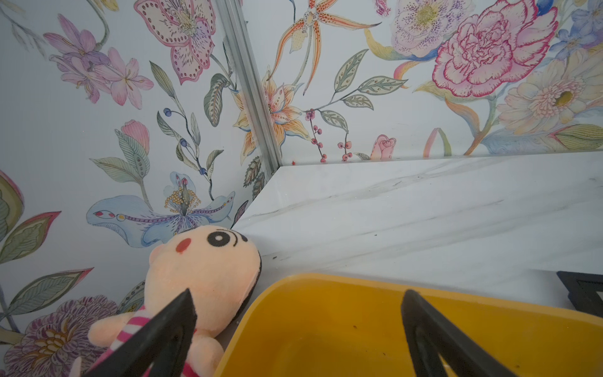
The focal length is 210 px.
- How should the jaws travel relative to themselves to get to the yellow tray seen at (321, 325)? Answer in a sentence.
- Move the gripper 2.2 centimetres right, 10.5 centimetres down and 5.5 centimetres forward.
